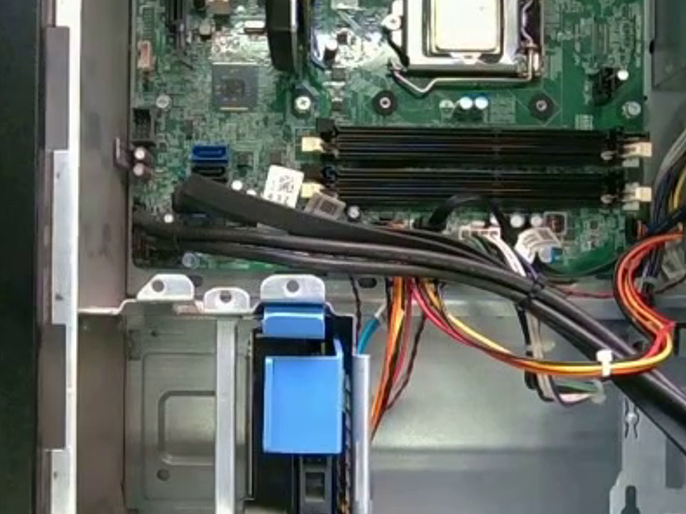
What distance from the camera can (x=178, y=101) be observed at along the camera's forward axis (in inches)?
12.93

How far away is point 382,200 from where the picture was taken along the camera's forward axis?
32.6 cm

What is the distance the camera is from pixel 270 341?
184 mm

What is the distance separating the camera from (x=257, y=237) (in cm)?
25.8

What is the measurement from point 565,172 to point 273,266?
0.474 ft

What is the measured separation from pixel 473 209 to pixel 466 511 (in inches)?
5.85

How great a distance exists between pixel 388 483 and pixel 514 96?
0.198 metres

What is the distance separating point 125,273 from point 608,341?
212 millimetres

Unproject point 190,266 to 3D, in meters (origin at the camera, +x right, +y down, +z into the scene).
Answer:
(-0.073, 0.005, 0.325)

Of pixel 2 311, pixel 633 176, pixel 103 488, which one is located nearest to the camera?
pixel 2 311

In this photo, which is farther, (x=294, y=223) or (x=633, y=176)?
(x=633, y=176)

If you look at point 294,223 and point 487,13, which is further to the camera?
point 487,13

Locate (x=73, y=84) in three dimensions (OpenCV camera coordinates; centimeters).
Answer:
(-6.9, -4.4, 17.6)

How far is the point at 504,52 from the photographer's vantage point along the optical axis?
1.109ft

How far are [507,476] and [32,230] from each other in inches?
10.38

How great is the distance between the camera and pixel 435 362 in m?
0.344

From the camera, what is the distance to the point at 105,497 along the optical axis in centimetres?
27.6

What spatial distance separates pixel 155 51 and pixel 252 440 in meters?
0.217

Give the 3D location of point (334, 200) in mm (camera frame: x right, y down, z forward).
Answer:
(-4, -21, 267)

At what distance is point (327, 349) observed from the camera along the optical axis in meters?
0.194

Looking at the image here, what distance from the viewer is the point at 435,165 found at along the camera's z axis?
0.332 m

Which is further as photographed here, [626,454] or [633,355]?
[626,454]

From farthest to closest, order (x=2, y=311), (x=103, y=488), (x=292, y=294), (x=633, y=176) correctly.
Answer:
(x=633, y=176) → (x=103, y=488) → (x=292, y=294) → (x=2, y=311)
